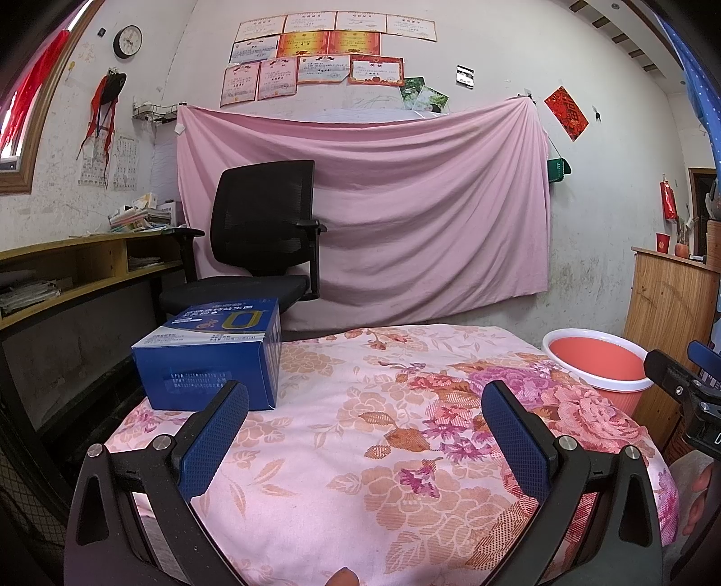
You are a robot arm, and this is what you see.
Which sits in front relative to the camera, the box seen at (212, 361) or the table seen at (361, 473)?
The table is nearer.
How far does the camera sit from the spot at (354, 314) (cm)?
Around 124.4 cm.
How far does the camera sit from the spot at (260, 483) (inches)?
5.6 in or so.
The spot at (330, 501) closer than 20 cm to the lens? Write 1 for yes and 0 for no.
1
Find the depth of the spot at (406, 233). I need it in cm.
Roughly 119.1 cm.
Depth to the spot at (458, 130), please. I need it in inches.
The spot at (458, 130) sits about 42.5 in away.
